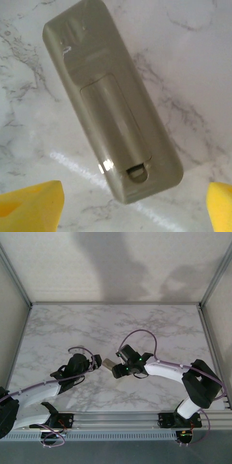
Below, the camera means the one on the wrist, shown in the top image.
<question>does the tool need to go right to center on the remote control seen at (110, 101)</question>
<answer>no</answer>
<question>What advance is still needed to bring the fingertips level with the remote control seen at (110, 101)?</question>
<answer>about 0.037m</answer>
